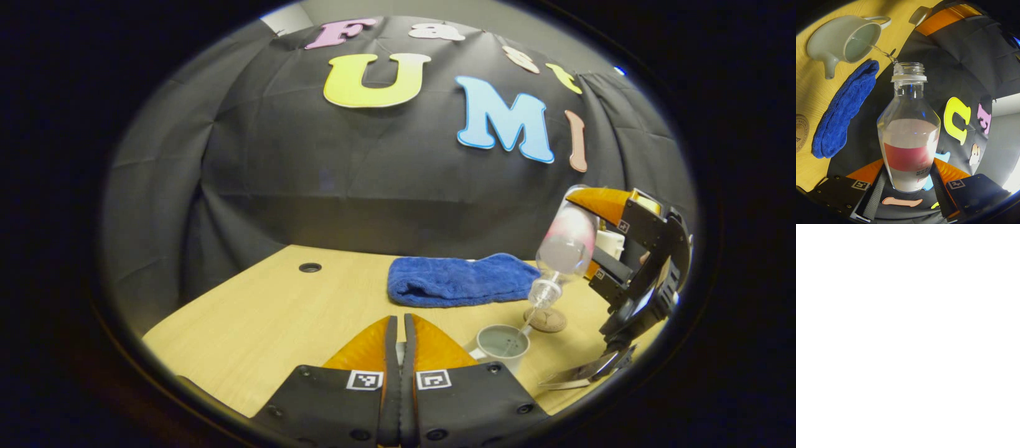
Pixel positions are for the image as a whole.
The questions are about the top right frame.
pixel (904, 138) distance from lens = 7 cm.
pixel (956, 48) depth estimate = 54 cm.
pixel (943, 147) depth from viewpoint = 56 cm.
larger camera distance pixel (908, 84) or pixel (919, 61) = Pixel (919, 61).
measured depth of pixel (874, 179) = 7 cm.
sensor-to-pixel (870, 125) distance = 43 cm.
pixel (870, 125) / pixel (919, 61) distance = 52 cm.
